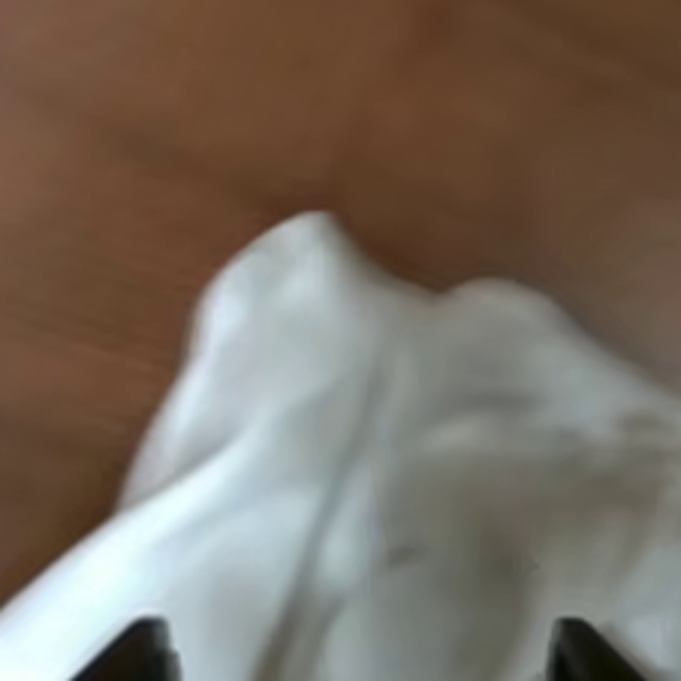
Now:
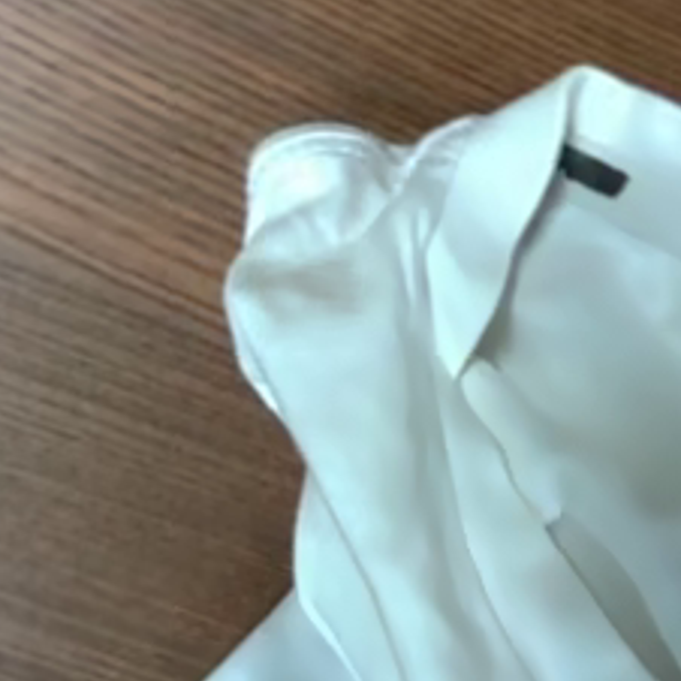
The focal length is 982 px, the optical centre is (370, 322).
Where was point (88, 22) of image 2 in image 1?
out of view
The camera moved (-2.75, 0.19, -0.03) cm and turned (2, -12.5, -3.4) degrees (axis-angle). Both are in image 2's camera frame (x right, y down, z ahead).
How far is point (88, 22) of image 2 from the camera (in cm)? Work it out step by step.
Match in image 1: out of view, so can't triangulate
Depth by eye ≈ 17.1 cm
